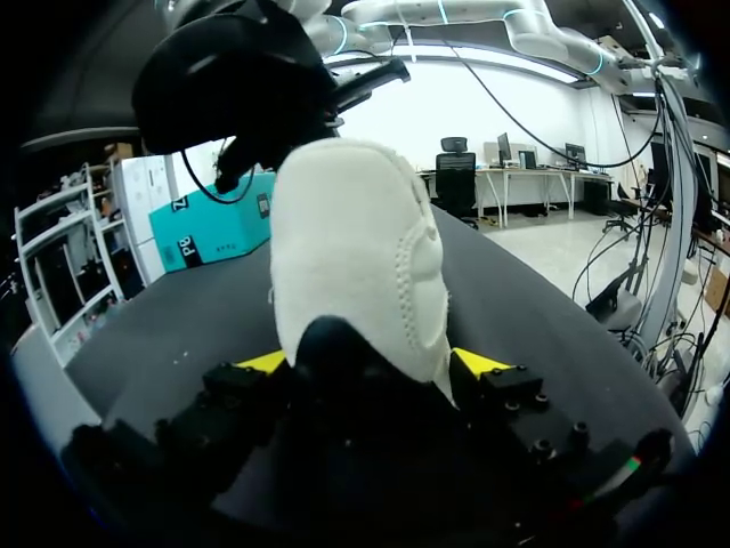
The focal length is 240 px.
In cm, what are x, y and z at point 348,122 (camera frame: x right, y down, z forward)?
(-29.4, -198.2, 282.7)

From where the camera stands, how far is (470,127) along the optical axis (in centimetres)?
284.5

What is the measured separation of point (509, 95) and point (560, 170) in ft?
4.683

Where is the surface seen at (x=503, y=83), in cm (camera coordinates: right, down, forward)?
(209.8, -290.8, 248.5)

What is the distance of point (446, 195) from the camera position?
8.031 ft

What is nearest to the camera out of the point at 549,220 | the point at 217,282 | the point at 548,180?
the point at 217,282

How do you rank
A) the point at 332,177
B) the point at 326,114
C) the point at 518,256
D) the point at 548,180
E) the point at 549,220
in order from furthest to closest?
1. the point at 548,180
2. the point at 549,220
3. the point at 518,256
4. the point at 326,114
5. the point at 332,177

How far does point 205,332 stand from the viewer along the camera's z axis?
19.4 cm

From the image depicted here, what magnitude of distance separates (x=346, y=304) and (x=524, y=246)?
2.614 metres

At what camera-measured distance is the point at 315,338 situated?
0.076 m

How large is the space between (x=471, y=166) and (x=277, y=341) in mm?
2600

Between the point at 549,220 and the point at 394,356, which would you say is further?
the point at 549,220

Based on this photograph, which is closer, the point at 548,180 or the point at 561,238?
the point at 561,238

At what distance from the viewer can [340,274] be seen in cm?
7.8

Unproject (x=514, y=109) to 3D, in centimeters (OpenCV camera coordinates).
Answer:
(229.6, -253.4, 265.9)

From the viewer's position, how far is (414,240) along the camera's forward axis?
0.081m

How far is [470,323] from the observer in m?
0.160

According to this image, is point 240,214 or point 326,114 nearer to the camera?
point 326,114

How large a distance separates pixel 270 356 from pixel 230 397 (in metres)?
0.033

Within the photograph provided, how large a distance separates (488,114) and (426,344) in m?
3.967

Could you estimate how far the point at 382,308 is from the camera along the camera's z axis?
3.11 inches

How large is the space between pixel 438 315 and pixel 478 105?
3907 millimetres

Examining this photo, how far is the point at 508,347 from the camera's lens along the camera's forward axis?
129 mm
